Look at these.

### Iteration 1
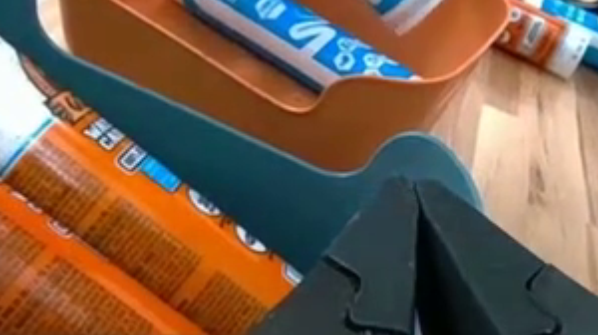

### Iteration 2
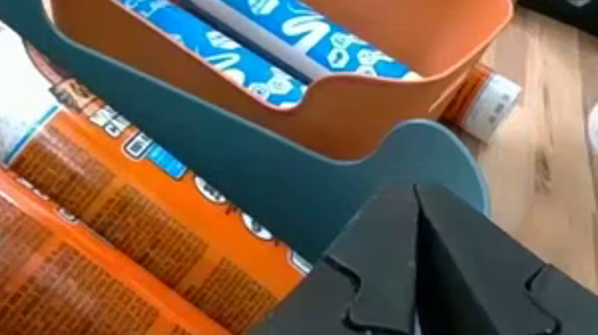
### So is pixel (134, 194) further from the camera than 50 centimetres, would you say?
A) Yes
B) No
B)

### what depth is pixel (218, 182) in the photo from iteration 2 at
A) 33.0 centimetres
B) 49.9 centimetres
A)

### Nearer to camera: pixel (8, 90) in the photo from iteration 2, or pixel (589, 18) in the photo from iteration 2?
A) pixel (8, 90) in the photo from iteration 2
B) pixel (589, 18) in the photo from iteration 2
A)

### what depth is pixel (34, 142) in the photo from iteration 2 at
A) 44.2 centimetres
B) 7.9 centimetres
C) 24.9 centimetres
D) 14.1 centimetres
C)

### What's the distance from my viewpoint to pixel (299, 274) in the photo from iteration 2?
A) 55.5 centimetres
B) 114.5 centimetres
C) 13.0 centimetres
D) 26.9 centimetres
D)

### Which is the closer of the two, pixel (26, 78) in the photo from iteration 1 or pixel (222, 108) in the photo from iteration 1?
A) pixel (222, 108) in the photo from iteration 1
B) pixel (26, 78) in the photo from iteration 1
B)

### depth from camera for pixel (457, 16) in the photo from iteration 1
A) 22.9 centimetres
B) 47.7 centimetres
B)

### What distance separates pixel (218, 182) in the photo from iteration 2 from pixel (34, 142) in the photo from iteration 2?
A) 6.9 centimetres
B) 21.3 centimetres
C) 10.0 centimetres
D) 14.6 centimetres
C)

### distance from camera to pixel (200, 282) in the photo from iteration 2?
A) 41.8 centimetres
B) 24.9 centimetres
B)

